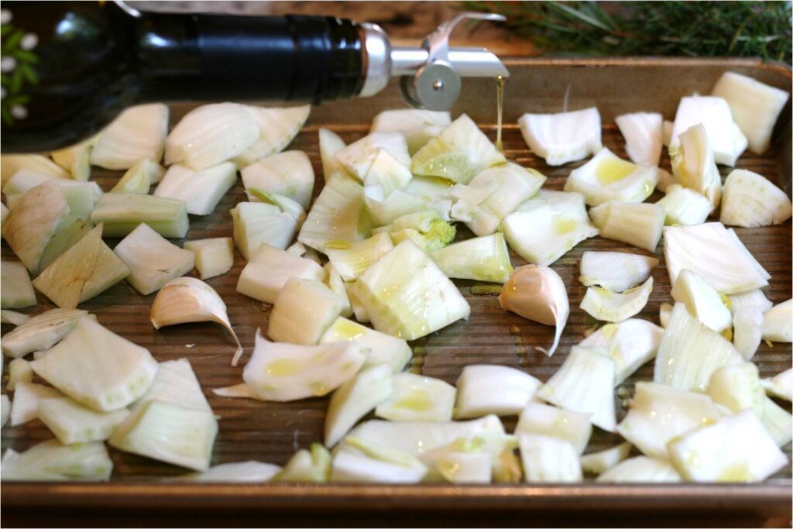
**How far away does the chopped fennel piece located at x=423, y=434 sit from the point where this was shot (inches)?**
17.1 in

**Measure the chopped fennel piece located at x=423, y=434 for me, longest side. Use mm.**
53 mm

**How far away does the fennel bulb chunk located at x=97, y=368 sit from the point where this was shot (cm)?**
45.1 cm

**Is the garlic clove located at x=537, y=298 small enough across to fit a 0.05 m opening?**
yep

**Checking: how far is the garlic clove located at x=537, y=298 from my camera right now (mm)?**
476 mm

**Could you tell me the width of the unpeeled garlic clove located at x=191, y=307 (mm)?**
17 mm

